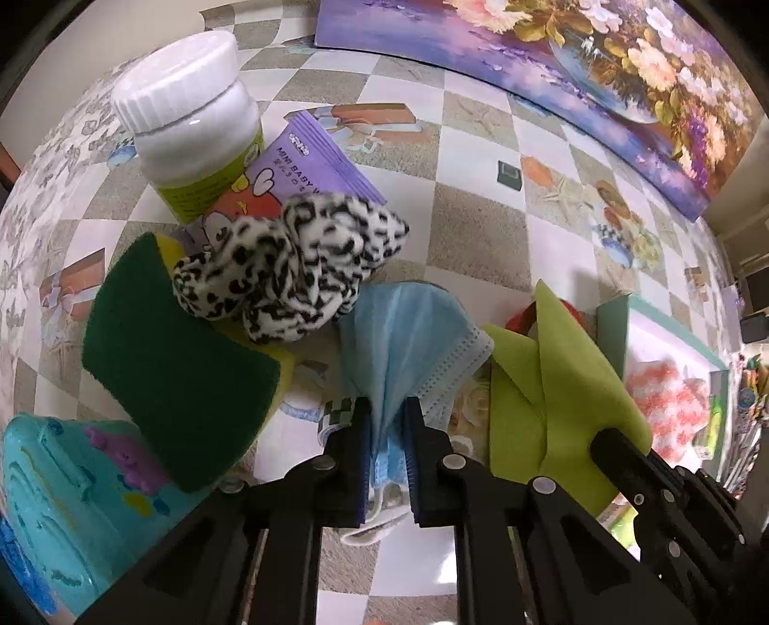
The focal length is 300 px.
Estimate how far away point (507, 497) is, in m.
0.065
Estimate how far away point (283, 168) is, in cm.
10.6
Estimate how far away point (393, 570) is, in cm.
11.6
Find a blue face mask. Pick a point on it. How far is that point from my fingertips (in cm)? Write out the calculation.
Where the fingertips would meet: at (382, 406), depth ≈ 13.1 cm
Blue face mask: at (409, 339), depth ≈ 11.7 cm
Forward = object depth − fingertip depth = 11.7 − 13.1 = -1.4 cm
Right of the fingertips ≈ 1.1 cm
Down from the fingertips ≈ -3.1 cm
Straight-line distance = √(forward² + right² + down²) = √((-1.4)² + 1.1² + (-3.1)²) = 3.6 cm
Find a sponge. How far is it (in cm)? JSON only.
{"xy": [198, 393], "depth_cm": 8.6}
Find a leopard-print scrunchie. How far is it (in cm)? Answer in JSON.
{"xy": [289, 274], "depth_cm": 8.0}
